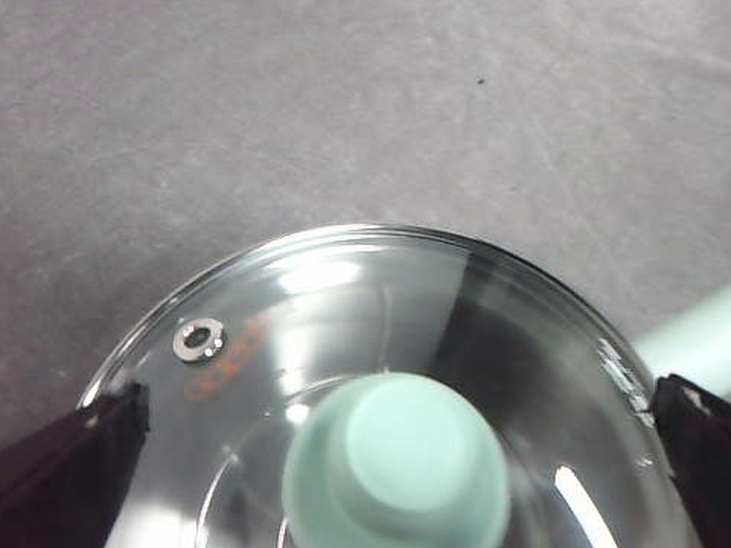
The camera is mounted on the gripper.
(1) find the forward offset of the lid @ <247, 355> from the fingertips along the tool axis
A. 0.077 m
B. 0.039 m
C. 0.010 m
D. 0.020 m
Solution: A.
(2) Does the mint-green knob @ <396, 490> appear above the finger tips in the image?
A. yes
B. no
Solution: B.
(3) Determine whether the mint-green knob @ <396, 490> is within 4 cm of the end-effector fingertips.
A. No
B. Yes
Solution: B.
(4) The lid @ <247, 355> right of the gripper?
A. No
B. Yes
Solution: A.
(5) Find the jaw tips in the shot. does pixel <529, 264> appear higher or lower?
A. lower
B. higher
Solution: B.
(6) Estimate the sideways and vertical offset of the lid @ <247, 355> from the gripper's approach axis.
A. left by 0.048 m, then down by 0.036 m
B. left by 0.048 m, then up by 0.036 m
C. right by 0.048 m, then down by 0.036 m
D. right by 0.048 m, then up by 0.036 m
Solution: A.
